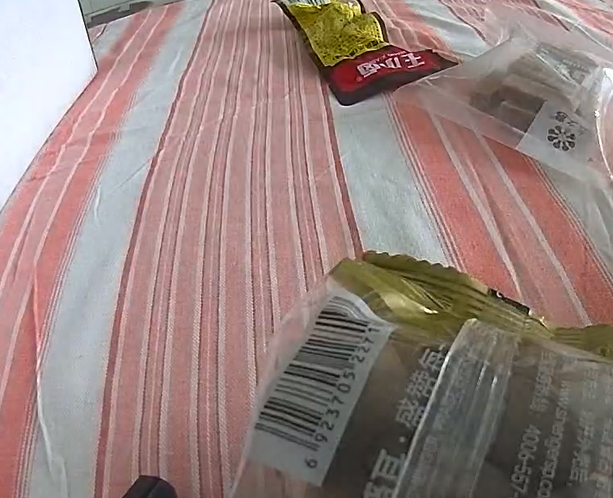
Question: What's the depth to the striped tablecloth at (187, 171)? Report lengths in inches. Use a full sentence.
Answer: The striped tablecloth at (187, 171) lies at roughly 8.4 in from the camera.

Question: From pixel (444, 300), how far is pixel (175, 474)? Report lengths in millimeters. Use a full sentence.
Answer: The segment joining pixel (444, 300) and pixel (175, 474) has a length of 81 mm.

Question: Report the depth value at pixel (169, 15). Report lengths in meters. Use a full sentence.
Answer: Seen from the camera, pixel (169, 15) lies at a depth of 0.418 m.

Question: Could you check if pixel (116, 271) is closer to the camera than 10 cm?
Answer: Nope.

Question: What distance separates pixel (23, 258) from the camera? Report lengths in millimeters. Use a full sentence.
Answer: The distance from the camera to pixel (23, 258) is 189 mm.

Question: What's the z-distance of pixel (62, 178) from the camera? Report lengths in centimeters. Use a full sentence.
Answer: Pixel (62, 178) lies at roughly 23.0 cm from the camera.

